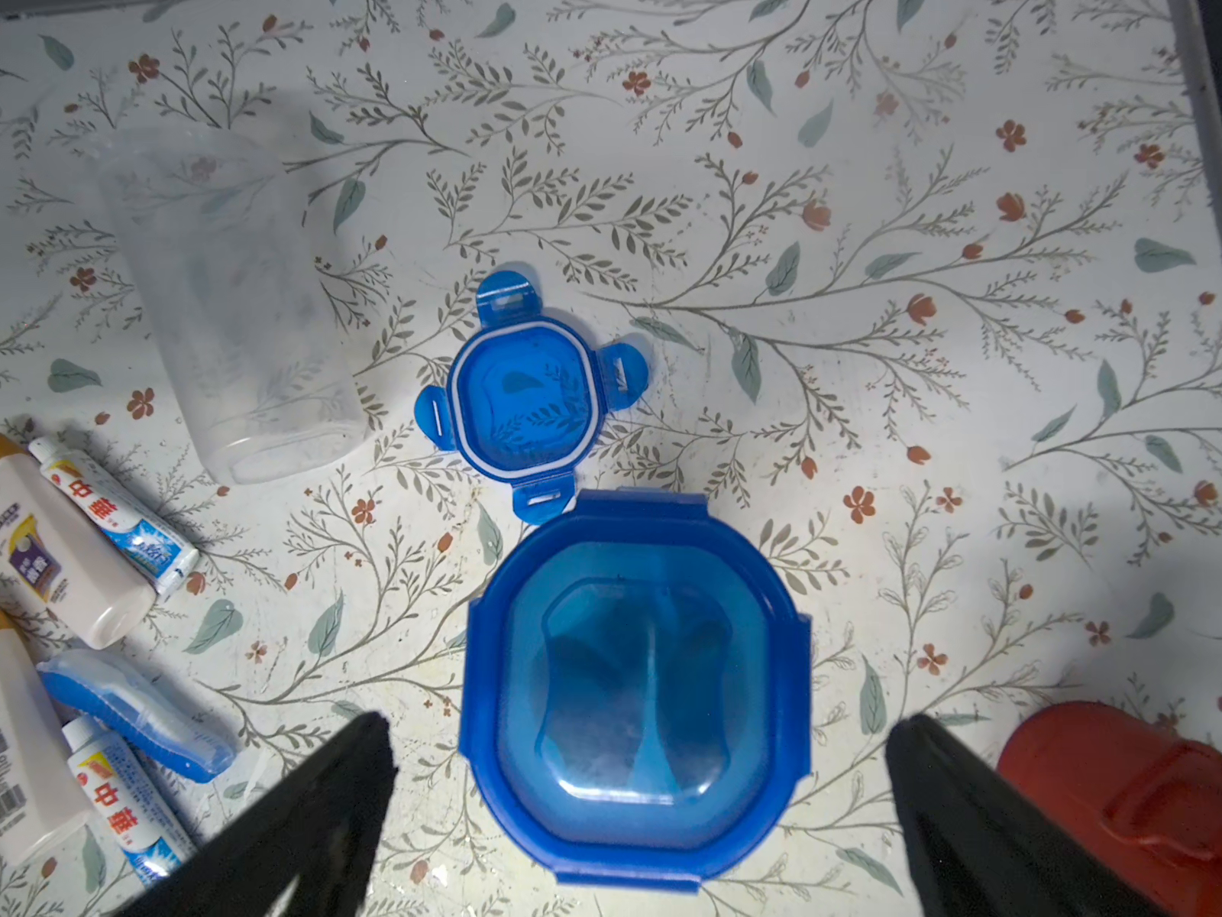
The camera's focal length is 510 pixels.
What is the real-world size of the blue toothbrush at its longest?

107mm

